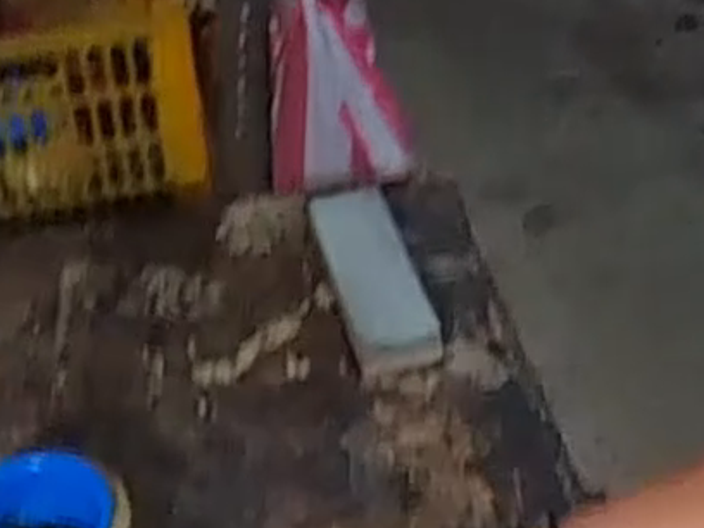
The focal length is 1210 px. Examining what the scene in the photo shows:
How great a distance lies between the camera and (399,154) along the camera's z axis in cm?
97.5

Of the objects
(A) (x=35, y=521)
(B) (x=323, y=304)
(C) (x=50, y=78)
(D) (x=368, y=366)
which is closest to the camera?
(A) (x=35, y=521)

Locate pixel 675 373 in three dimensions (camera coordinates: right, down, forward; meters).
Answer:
(0.511, 0.173, 1.891)

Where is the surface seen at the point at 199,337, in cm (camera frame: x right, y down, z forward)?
(-9.8, 4.7, 78.0)

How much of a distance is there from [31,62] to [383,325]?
342mm

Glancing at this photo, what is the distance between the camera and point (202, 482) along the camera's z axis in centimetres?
67.1

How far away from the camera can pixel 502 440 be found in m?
0.713

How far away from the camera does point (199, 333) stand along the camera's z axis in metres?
0.786

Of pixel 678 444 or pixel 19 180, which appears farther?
pixel 678 444

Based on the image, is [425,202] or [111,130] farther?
[111,130]

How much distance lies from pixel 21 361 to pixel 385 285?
0.795 ft

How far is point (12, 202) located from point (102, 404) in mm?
302

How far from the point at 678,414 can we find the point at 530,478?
1.211 meters

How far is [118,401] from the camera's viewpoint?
29.12 inches

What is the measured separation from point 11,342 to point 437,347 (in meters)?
0.280

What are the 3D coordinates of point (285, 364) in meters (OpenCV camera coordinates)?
(-0.041, 0.063, 0.749)

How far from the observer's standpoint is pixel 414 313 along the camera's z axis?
2.464 feet

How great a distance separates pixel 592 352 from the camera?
1906 millimetres

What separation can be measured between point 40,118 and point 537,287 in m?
1.194

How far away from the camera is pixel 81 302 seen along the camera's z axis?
2.587 feet

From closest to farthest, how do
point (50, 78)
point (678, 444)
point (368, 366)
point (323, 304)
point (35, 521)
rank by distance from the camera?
point (35, 521) → point (368, 366) → point (323, 304) → point (50, 78) → point (678, 444)

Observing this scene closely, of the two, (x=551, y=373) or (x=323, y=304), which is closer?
(x=323, y=304)

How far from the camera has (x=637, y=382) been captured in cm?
186.0
